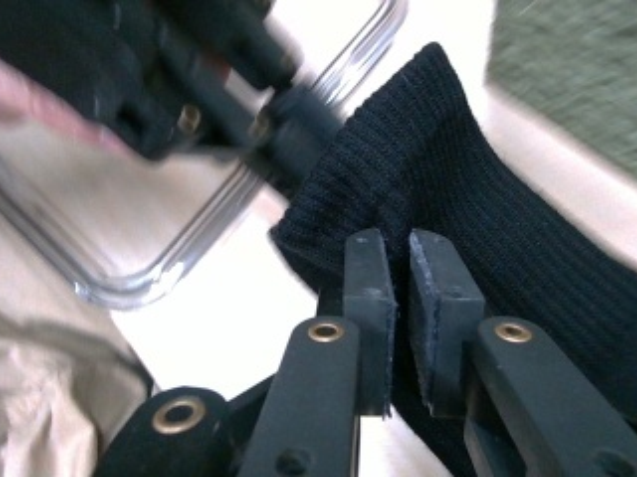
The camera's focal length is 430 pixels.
Tell me how far into the scene the black sock @ (494, 209) sits, measured from the camera. [cm]
11.2cm.
Measured from the camera, is the point at (206, 154) farther than the point at (4, 66)? (Y/N)
Y.
closest to cam between the point at (128, 348) and the point at (124, 128)?
The point at (124, 128).
I'd like the distance from the camera to the point at (357, 191). [cm]
10.1cm.
How far does the camera sit from the point at (24, 72)? [cm]
8.7cm.
What's the distance from my viewpoint to the point at (196, 207)? [cm]
18.7cm.
How far off is the point at (24, 72) from the black sock @ (494, 209)? [cm]
10.9cm.
